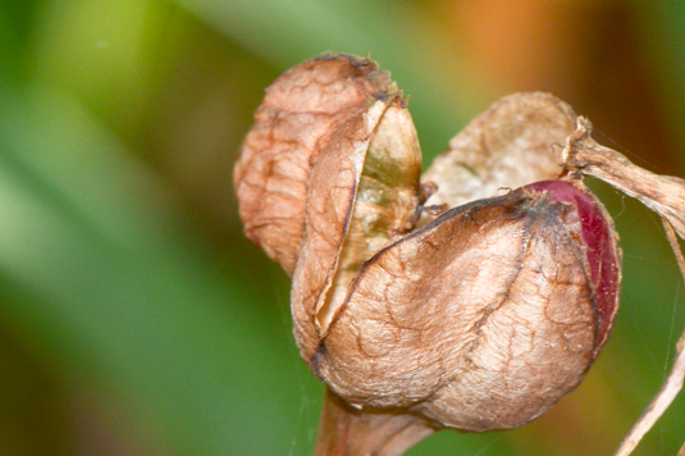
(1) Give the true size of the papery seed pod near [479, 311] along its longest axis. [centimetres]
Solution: My estimate is 1.5 cm.
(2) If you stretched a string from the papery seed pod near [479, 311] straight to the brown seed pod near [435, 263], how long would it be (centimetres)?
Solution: It's about 0.3 cm.
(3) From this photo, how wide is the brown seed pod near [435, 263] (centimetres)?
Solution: My estimate is 1.9 cm.
